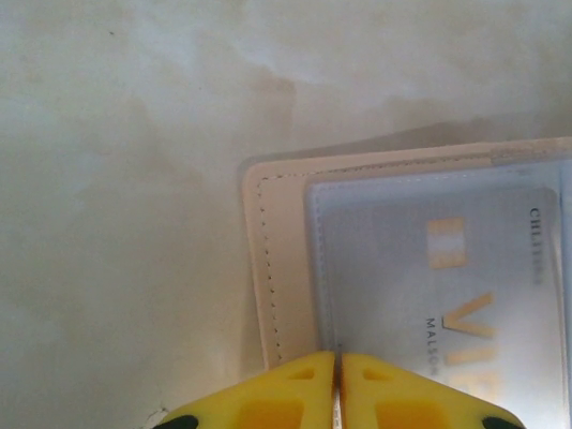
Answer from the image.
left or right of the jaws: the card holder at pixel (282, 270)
For the card holder at pixel (282, 270), it's left.
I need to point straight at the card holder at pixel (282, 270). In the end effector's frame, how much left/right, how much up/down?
To line the gripper up with the card holder at pixel (282, 270) in its own frame, it should move 13 mm left and 21 mm up.
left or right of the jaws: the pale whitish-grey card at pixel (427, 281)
For the pale whitish-grey card at pixel (427, 281), it's right.
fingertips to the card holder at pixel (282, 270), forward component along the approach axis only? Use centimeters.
Still 1 centimeter.
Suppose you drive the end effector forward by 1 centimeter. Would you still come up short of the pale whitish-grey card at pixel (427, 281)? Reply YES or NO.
YES
